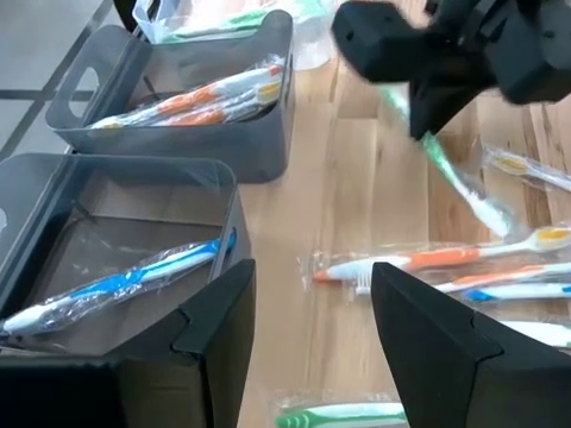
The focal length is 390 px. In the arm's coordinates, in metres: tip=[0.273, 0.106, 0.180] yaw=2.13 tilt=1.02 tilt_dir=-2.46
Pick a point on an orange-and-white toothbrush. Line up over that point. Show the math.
Orange-and-white toothbrush: pixel (548, 238)
Where the gripper would land: (353, 408)
Gap right in the image: about 0.149 m
Gap up in the image: about 0.101 m
Image right, in the arm's axes = (cos(yaw), sin(yaw)) = (cos(2.13), sin(2.13)) = (-0.531, 0.848)
Image up, in the arm's axes = (-sin(yaw), cos(yaw)) = (-0.848, -0.531)
Move = gap right * image right + gap up * image up = 0.149 * (-0.531, 0.848) + 0.101 * (-0.848, -0.531) = (-0.165, 0.073) m
New position = tip + move = (0.273, 0.106) + (-0.165, 0.073) = (0.108, 0.179) m
Distance to move = sqrt((-0.165)^2 + 0.073^2) = 0.180 m
Lined up to begin with (within 0.02 m)? 0.180 >= 0.02, so no
